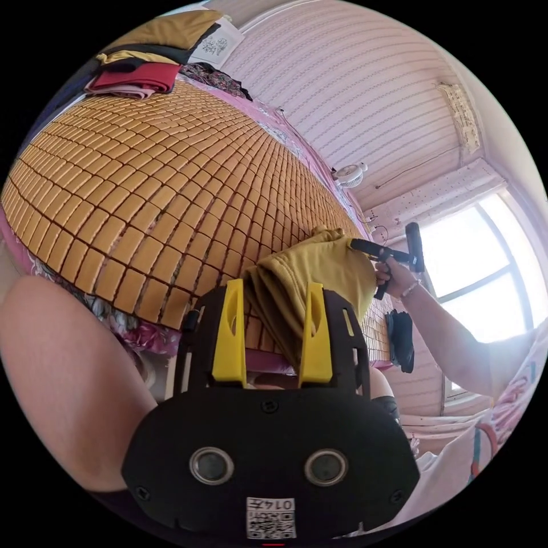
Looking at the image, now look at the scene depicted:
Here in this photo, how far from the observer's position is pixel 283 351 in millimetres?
219

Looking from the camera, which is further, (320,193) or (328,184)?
(328,184)

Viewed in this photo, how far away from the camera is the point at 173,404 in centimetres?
4.2

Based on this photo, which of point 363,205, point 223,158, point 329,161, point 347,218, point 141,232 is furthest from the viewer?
point 363,205

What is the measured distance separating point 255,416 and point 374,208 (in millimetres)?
2771

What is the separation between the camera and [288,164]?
22.37 inches

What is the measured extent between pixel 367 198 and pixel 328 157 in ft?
2.879

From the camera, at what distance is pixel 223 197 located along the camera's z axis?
252 millimetres

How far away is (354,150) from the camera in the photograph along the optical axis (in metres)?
1.473

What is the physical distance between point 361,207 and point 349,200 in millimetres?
1071

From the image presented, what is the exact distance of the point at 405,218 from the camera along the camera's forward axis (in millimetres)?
1638

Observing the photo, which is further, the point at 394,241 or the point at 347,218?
the point at 394,241

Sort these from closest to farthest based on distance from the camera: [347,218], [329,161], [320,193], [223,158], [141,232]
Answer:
[141,232] → [223,158] → [320,193] → [347,218] → [329,161]

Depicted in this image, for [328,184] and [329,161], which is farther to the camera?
[329,161]

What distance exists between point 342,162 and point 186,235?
2.286m

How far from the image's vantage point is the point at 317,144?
4.923 ft

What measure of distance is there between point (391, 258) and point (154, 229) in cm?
40.8

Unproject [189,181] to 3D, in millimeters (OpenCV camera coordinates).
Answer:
(-137, -157, 209)

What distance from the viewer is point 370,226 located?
1.397 meters

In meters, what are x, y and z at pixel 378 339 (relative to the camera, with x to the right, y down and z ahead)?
(0.453, 0.261, 0.588)

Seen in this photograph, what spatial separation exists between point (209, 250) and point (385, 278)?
342mm

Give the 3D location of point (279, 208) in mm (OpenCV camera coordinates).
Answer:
(12, -169, 362)

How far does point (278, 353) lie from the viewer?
22.4 cm
